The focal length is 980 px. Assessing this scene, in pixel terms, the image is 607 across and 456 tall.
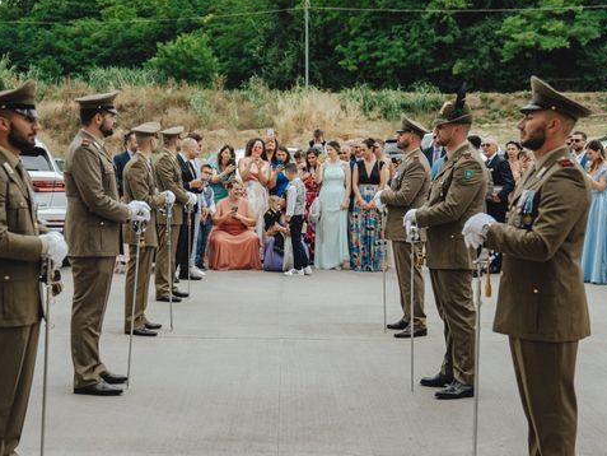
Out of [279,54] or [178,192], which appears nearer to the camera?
[178,192]

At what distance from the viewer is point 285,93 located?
43298 mm

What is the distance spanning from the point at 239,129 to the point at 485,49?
2580 centimetres

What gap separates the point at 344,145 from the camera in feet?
59.8

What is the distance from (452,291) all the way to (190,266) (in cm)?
750

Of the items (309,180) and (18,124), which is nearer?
(18,124)

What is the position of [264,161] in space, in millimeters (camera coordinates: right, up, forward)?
(-708, 1198, 17618)

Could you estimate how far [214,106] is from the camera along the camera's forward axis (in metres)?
42.8

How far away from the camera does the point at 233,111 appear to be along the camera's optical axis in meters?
41.6

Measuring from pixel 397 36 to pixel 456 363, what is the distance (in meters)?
56.2

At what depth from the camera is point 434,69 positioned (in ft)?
204

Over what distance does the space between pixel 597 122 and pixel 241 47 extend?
30.4 m

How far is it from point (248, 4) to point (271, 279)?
189 ft

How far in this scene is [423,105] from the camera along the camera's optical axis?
4869cm

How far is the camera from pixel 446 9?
2427 inches

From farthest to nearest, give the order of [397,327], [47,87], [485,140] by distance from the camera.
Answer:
[47,87]
[485,140]
[397,327]

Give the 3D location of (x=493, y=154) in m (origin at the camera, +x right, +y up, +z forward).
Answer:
(3.15, 1.22, 16.42)

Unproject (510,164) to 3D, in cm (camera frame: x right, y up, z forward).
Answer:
(372, 113, 1774)

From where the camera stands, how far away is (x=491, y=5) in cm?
6385

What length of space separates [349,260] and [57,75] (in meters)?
57.1

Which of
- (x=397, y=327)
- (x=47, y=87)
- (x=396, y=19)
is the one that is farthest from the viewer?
(x=396, y=19)

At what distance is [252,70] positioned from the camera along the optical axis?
67725 millimetres

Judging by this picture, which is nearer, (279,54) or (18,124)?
(18,124)
